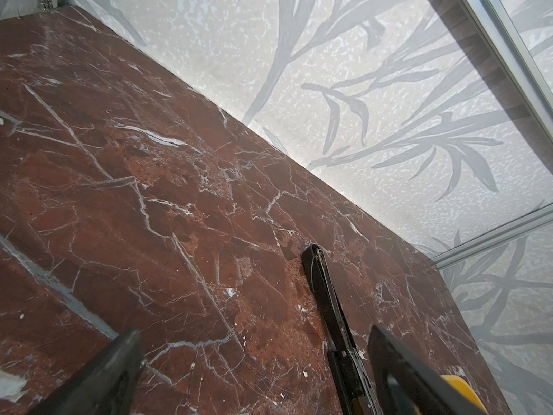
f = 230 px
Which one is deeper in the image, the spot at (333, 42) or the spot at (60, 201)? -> The spot at (333, 42).
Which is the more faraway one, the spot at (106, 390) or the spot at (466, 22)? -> The spot at (466, 22).
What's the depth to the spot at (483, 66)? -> 49.5 cm.
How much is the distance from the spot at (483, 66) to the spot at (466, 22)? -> 9.7 cm.
